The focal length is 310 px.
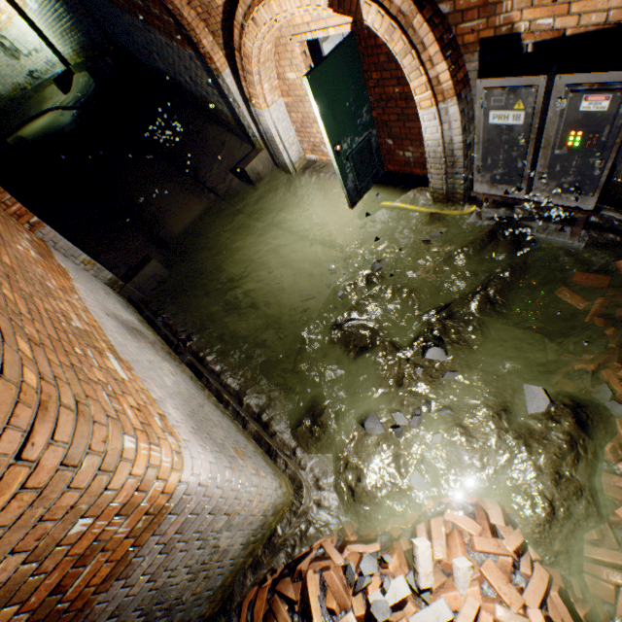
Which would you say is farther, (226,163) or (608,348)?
(226,163)

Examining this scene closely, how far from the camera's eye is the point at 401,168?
5363 mm

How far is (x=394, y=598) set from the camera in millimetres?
2402

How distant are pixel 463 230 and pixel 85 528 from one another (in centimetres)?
498

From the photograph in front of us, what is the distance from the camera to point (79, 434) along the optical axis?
1.28 metres

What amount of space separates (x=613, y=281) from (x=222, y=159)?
780 cm

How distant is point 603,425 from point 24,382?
4.00 m

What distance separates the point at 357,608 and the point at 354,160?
5379 millimetres

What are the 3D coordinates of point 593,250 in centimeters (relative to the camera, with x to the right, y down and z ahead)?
(327, -70, 360)

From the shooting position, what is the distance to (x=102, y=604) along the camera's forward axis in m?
1.72

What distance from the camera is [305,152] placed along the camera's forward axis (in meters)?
6.73

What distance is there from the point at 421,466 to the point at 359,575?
3.55 feet

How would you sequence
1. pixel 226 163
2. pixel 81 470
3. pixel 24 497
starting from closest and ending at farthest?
pixel 24 497
pixel 81 470
pixel 226 163

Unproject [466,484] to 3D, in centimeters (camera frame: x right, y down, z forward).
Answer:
(143, 161, 288)

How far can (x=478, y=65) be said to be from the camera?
334cm

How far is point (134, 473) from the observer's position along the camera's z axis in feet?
4.99

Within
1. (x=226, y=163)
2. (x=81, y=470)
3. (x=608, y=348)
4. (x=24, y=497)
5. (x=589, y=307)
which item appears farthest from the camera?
(x=226, y=163)

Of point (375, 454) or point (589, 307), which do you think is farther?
point (589, 307)

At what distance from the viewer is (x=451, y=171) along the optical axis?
4.24 m

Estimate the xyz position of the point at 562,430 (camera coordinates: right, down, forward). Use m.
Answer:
(2.18, 1.03, 2.70)

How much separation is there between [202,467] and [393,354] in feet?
7.89

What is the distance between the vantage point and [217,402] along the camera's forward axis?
12.7 feet
